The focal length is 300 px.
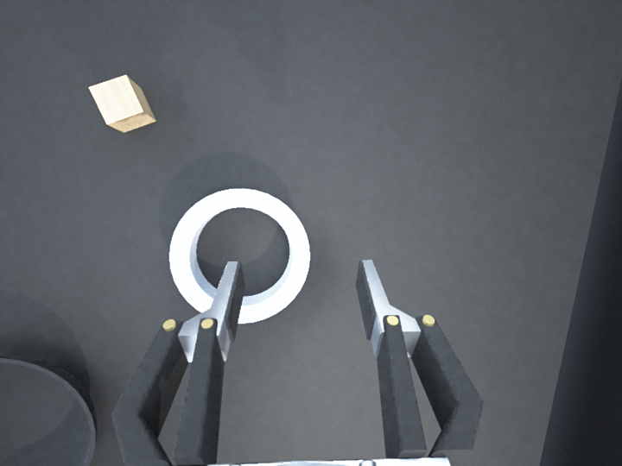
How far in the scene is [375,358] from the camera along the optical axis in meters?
0.278

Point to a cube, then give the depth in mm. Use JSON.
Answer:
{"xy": [123, 103], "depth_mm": 200}

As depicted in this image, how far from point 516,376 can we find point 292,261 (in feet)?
0.878

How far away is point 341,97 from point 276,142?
0.066m

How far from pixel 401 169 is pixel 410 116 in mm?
46

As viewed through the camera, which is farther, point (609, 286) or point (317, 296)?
point (609, 286)

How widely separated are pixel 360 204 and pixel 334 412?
7.58 inches

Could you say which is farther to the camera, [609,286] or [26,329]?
[609,286]

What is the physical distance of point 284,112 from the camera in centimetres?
24.1

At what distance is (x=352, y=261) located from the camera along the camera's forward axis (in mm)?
264

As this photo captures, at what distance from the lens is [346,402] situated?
278mm

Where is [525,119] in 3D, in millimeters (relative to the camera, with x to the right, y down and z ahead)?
(198, -105, 276)

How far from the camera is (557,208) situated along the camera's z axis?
29.2 cm

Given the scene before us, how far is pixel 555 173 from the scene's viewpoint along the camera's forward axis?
287mm

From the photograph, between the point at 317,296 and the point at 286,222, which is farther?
the point at 317,296

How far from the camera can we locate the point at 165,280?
24.0 cm

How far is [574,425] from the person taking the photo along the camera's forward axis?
319mm

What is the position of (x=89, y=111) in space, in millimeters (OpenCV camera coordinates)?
(-162, -89, 219)
